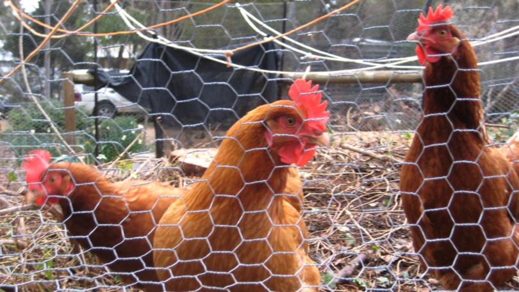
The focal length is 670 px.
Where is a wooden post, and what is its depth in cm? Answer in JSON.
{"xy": [362, 77], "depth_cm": 469.3}
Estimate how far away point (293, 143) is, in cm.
329.3
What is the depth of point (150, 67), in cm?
572.6
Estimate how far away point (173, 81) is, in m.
6.306
